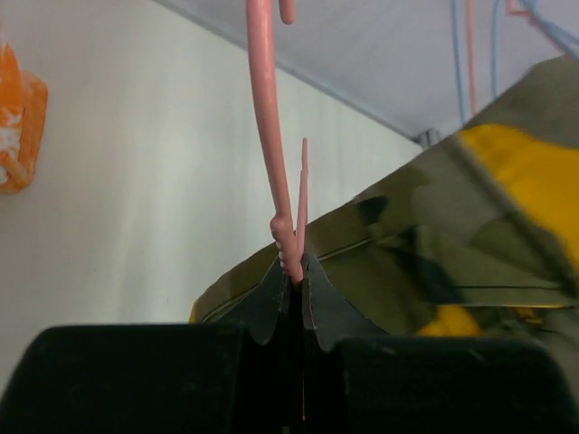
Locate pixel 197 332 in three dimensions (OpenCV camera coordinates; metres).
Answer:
(-0.009, 0.011, 0.034)

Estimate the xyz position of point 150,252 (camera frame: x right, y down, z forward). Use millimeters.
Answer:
(-171, 42, 420)

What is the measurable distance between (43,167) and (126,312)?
0.584 feet

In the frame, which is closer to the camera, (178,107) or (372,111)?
(178,107)

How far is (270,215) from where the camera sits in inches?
21.65

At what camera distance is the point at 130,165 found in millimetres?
432

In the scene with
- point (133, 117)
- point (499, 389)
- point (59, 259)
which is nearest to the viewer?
point (499, 389)

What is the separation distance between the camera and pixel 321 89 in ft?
2.430

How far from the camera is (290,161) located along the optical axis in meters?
0.608

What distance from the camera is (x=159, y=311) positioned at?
0.408 meters

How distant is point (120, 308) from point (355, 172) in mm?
495

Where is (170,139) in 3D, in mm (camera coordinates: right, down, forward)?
(-167, -105, 476)

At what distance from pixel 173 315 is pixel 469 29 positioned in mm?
649

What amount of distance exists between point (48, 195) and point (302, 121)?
16.79 inches

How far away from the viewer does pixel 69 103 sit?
1.331ft

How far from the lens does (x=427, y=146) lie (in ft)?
3.027

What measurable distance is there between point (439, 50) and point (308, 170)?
34.5 centimetres

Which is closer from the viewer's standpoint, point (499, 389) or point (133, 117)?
point (499, 389)

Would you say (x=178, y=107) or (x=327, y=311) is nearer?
(x=327, y=311)

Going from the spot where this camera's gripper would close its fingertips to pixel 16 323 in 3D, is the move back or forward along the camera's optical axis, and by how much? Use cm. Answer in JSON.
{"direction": "forward", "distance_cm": 17.6}

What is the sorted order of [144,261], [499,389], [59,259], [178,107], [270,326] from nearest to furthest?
[499,389] → [270,326] → [59,259] → [144,261] → [178,107]

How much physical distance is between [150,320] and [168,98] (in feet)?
0.981

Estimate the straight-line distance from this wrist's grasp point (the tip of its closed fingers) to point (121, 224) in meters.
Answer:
0.327

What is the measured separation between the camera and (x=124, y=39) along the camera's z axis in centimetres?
47.2

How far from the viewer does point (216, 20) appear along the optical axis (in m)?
0.586

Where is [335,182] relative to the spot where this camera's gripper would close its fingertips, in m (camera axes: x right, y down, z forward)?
(0.076, -0.086, 0.519)

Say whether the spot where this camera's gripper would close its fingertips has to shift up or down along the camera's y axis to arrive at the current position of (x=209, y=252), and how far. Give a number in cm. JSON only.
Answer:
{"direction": "down", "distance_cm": 2.7}
